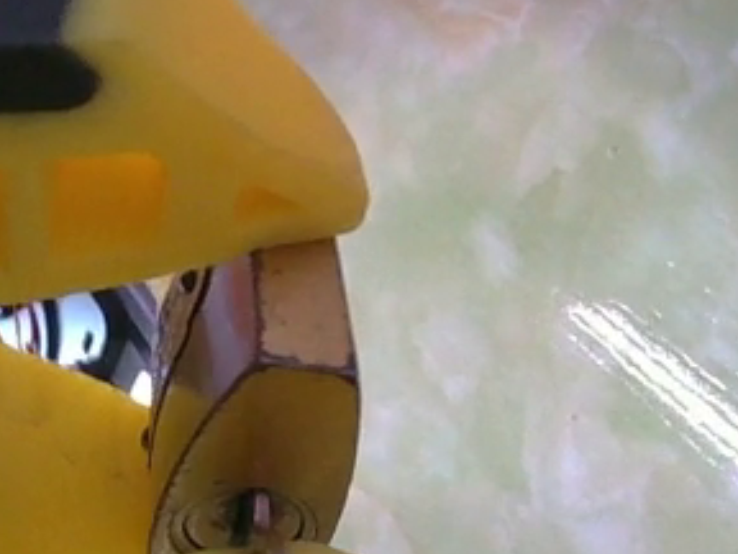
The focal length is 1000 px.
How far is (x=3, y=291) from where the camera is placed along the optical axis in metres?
0.080

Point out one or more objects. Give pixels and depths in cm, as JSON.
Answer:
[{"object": "tabletop", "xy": [644, 101], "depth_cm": 22.4}]

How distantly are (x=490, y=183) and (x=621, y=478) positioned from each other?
76 mm

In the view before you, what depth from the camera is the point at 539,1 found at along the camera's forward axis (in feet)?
0.794

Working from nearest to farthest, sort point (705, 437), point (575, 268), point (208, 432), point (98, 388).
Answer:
1. point (208, 432)
2. point (98, 388)
3. point (705, 437)
4. point (575, 268)

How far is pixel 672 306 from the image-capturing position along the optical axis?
8.75 inches

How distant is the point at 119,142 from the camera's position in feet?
0.249

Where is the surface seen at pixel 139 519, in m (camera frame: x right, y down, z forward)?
(-0.028, 0.029, 0.119)

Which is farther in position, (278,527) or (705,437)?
(705,437)

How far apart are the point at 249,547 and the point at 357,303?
0.199 metres

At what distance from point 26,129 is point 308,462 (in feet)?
0.131

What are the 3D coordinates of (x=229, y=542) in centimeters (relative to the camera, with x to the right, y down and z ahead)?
(-1.4, 2.5, 9.7)

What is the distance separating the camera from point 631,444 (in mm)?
231

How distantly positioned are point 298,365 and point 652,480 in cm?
16.2

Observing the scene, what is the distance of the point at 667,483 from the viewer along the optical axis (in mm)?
225

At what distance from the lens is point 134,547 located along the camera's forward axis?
116 millimetres

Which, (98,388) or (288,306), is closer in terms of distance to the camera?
(288,306)

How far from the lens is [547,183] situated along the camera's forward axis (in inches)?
9.59
